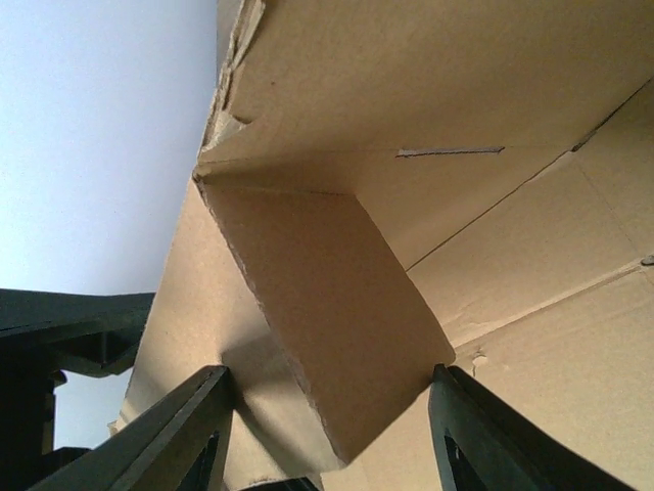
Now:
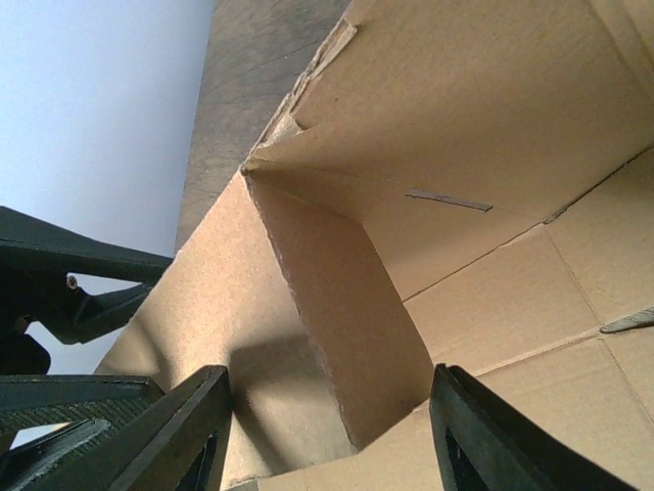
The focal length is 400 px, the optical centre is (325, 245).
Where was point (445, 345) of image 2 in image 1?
[474, 294]
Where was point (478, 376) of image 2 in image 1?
[511, 324]
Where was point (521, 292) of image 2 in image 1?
[551, 230]
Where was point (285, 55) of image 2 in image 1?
hidden
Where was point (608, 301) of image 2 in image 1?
[649, 228]
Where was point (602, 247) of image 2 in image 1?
[639, 168]
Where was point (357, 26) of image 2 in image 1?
moved
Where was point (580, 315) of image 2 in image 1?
[618, 248]
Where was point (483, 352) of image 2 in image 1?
[515, 298]
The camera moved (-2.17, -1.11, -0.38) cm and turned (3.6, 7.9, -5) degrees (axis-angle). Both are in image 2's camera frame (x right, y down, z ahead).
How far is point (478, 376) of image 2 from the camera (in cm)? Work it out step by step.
Same point in image 1: (511, 324)
Lens distortion: small
With the camera's turn undone = (511, 324) rotated by (-3.6, -7.9, 5) degrees = (442, 359)
Parallax in x = 442 − 478 = -36 px
Pixels from centre = 442 − 325 = 117 px
Depth = (focal length × move right − pixels from centre × move ahead) ÷ parallax = (400 × (-2.17) − 117 × (-0.38)) ÷ (-36) = (-868 − (-44.46)) ÷ (-36) = -823.54 ÷ (-36) = 22.9 cm
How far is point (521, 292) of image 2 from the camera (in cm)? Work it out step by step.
Same point in image 1: (551, 230)
Lens distortion: small
With the camera's turn undone = (551, 230) rotated by (-3.6, -7.9, 5) degrees = (483, 272)
Parallax in x = 483 − 521 = -38 px
Pixels from centre = 483 − 325 = 158 px
Depth = (focal length × move right − pixels from centre × move ahead) ÷ parallax = (400 × (-2.17) − 158 × (-0.38)) ÷ (-38) = (-868 − (-60.04)) ÷ (-38) = -807.96 ÷ (-38) = 21.3 cm
